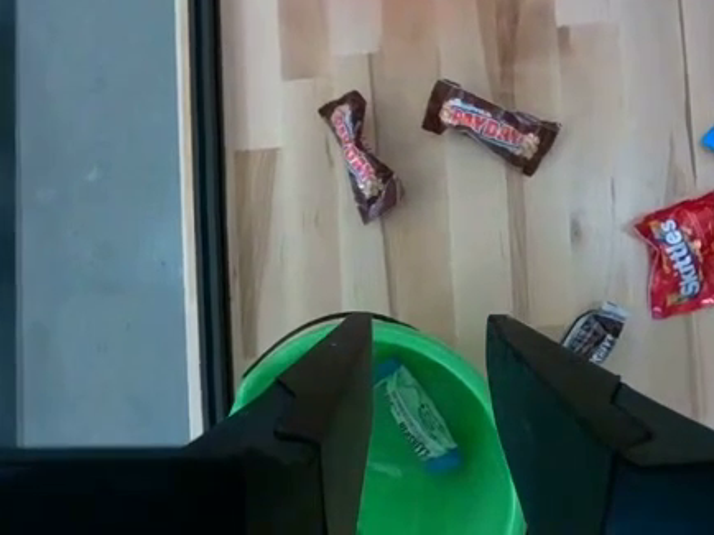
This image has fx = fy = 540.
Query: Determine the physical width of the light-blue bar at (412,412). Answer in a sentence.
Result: I'd estimate 3.2 cm.
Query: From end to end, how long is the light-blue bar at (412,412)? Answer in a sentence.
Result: I'd put the light-blue bar at (412,412) at 8.9 cm.
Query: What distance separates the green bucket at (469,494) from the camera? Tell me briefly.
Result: Somewhere near 35.2 cm.
